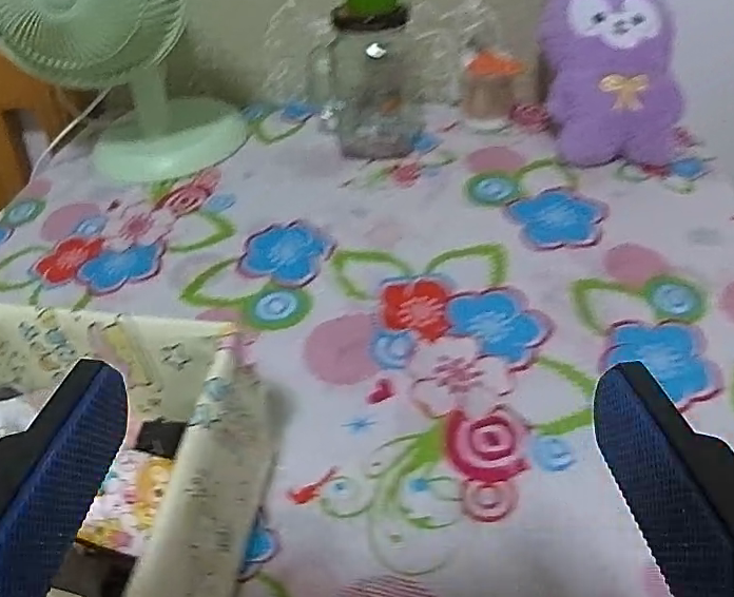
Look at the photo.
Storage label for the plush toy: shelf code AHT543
Depth reading at the pale yellow fabric box located at (195, 536), in centimetres?
23.8 cm
Tell me how far into the scene the purple plush bunny located at (612, 59) sits, measured from the camera. In centimetres, please.
54.3 cm
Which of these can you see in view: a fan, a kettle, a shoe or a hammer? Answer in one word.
Fan
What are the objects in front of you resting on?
They are resting on a surface covered with a brightly printed cloth.
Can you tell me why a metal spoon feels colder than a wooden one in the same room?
Metal conducts heat away from your hand faster than wood does.
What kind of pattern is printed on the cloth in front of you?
Colorful flowers and swirls
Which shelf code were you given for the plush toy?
The shelf code for the plush toy is AHT543.
